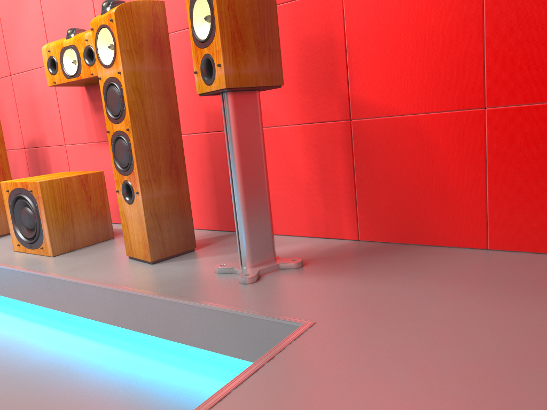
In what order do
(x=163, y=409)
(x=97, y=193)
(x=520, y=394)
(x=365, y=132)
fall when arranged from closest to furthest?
(x=520, y=394) → (x=163, y=409) → (x=365, y=132) → (x=97, y=193)

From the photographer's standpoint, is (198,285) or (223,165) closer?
(198,285)

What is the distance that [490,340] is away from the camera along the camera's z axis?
1.06m

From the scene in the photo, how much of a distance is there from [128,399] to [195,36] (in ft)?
3.83

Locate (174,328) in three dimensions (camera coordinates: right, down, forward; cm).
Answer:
(-32, 40, 154)

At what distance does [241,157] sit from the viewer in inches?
63.8

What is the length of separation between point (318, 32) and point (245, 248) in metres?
0.92

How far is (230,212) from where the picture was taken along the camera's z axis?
7.73 feet

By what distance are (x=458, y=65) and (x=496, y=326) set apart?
93 centimetres

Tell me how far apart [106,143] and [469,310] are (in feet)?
7.41

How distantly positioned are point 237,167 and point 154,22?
0.73 meters

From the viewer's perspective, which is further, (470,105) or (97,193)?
(97,193)

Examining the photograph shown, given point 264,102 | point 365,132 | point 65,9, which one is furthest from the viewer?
point 65,9

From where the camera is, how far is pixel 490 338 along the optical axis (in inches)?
42.1

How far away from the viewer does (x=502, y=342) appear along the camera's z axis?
1048 mm

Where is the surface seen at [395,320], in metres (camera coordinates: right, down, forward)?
(0.31, 0.29, 1.21)

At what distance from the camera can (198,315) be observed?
1460mm

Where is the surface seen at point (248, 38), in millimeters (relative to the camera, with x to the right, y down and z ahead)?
(-79, -532, 1515)

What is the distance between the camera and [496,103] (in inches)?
62.5

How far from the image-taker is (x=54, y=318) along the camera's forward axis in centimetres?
213

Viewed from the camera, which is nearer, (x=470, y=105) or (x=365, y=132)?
(x=470, y=105)

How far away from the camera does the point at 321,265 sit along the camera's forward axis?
1706 mm

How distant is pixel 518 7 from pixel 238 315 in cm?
129
